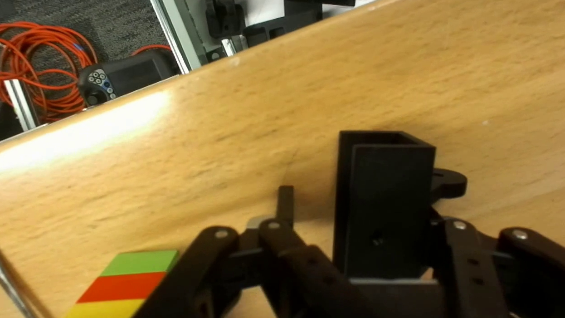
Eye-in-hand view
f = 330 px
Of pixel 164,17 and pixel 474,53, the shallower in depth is pixel 474,53.
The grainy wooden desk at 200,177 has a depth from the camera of 6.3 in.
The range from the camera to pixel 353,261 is 5.3 in.
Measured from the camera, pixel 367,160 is 5.1 in away.
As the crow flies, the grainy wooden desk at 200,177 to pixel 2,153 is 3.6 in.
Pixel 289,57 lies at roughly 5.8 in from the camera.
